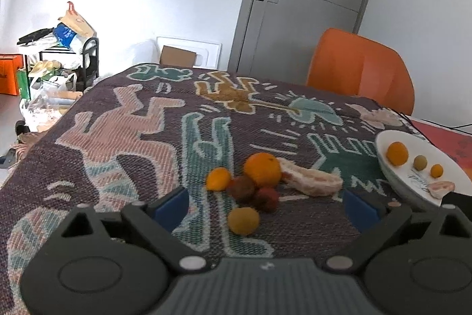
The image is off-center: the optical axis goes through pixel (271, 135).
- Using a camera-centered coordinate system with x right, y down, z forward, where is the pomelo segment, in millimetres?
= 51, 58, 269
